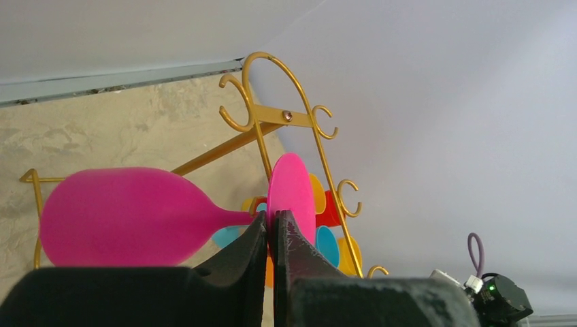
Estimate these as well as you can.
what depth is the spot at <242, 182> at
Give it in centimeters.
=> 67 cm
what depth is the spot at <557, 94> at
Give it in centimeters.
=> 63 cm
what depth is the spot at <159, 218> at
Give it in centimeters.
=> 17 cm
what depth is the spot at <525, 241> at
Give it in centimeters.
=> 75 cm
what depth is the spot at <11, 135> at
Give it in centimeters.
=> 35 cm
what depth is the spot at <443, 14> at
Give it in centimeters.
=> 66 cm
